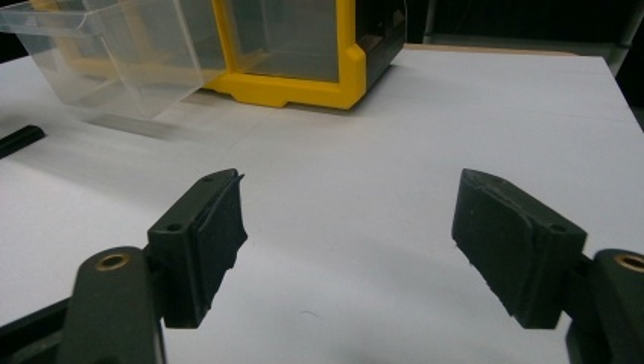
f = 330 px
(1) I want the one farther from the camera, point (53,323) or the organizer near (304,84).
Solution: The organizer near (304,84).
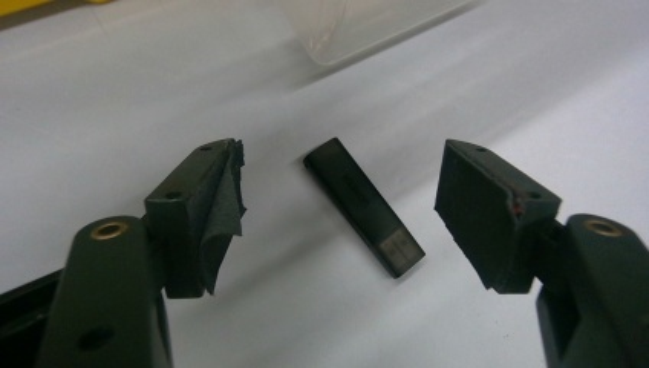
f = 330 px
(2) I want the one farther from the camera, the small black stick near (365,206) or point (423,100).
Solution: Point (423,100).
